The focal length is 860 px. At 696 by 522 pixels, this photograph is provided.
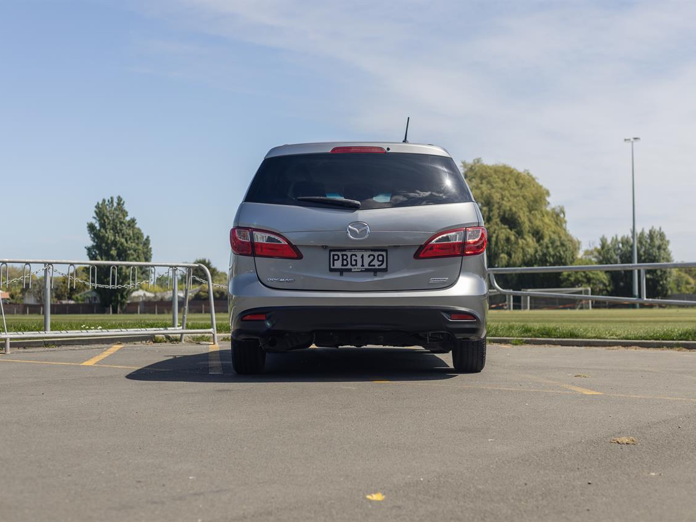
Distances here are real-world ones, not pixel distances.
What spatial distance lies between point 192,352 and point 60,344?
2377 millimetres

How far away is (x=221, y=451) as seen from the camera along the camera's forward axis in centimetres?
452

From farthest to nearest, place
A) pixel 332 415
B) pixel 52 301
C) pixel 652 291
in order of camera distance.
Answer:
pixel 652 291
pixel 52 301
pixel 332 415

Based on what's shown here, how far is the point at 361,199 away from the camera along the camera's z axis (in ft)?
24.0

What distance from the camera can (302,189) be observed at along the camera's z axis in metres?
7.44

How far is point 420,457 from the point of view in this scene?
4.38 meters

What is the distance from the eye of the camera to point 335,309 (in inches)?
277

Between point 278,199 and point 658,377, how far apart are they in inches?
152

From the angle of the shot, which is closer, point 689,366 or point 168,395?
point 168,395

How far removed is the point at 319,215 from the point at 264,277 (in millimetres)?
688

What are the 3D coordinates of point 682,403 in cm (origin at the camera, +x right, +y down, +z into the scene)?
(242, 103, 623)

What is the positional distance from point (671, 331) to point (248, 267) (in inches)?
297

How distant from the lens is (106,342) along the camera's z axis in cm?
1268

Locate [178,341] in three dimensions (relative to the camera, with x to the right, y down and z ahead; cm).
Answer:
(-254, 121, 1293)

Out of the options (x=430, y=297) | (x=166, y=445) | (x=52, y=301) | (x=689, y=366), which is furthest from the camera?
(x=52, y=301)

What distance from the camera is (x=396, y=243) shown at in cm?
708

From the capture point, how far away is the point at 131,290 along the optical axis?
15248 mm

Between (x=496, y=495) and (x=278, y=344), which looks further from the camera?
(x=278, y=344)

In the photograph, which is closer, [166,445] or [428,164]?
[166,445]

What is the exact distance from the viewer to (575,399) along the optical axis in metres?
6.42

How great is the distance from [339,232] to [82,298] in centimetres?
984

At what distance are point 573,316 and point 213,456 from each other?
2146 centimetres

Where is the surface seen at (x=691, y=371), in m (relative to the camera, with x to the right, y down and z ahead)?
(3.38, 1.08, 8.45)
